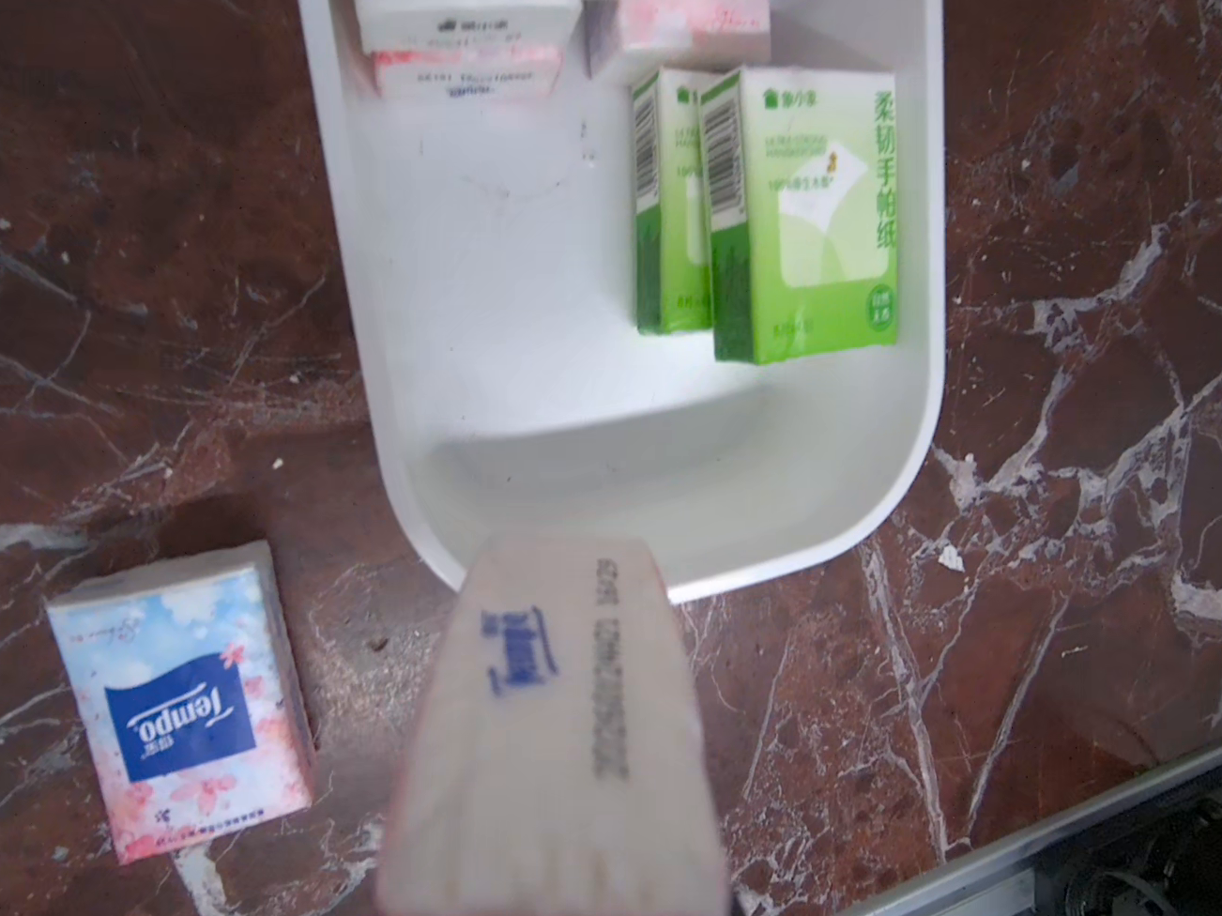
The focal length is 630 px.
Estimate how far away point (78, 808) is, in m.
0.20
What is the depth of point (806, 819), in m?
0.28
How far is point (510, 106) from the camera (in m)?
0.20
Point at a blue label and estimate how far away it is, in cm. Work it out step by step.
Location: (181, 716)
Edges: (168, 671), (194, 765)
Apparent span = √((194 - 168)² + (765 - 671)²) = 98 px
Physical span ≈ 2.7 cm
Distance = focal length × physical span / apparent span = 630 × 2.7 / 98 = 17.4 cm
